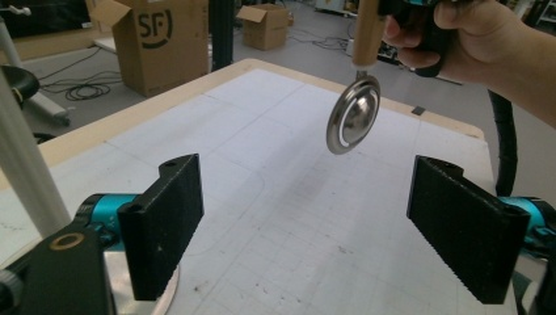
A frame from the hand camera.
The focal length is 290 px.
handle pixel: column 366, row 33
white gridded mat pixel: column 276, row 197
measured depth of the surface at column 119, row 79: 1936 millimetres
